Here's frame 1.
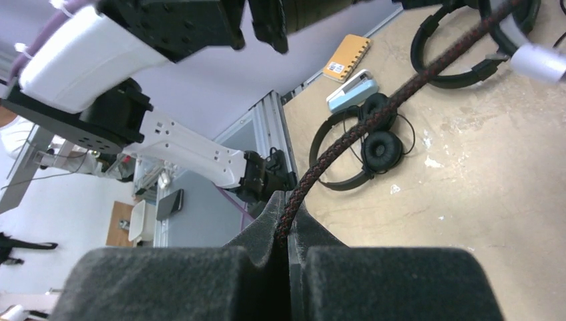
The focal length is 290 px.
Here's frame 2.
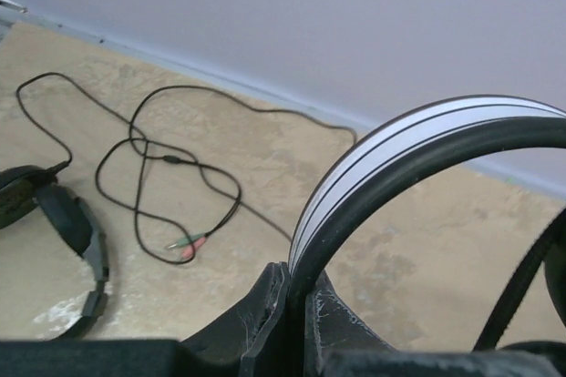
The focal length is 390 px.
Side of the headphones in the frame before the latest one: right.
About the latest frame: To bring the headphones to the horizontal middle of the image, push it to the right.
